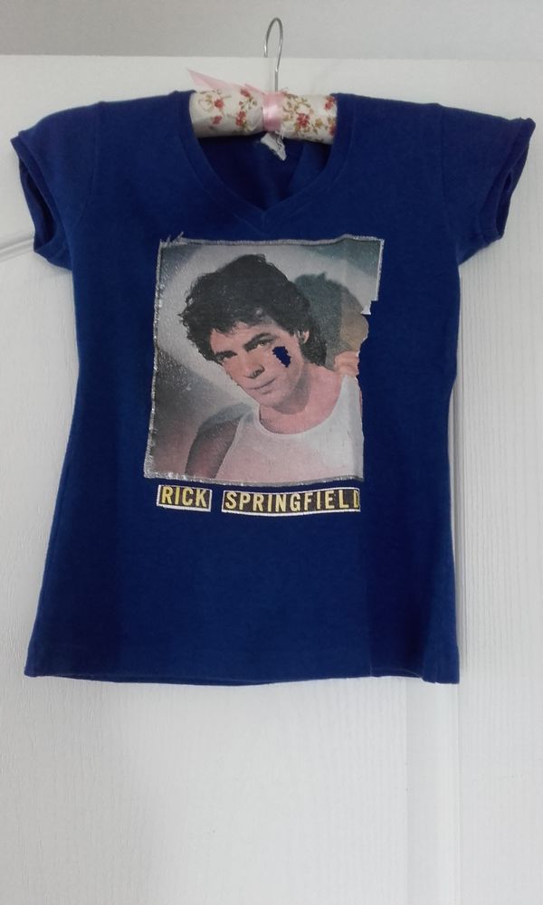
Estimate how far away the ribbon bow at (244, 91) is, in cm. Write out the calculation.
Edges: (193, 82), (281, 103)
Actual size ≈ 9.3 cm
Size in the image = √((281 − 193)² + (103 − 82)²) = 90 px
Focal length ≈ 760 px
Depth = focal length × actual size ÷ size in the image = 760 × 9.3 ÷ 90 = 78.5 cm
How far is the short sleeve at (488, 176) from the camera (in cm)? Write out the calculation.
Edges: (481, 113), (459, 264)
Actual size ≈ 15.9 cm
Size in the image = √((481 − 459)² + (264 − 113)²) = 153 px
Depth = focal length × actual size ÷ size in the image = 760 × 15.9 ÷ 153 = 79.0 cm
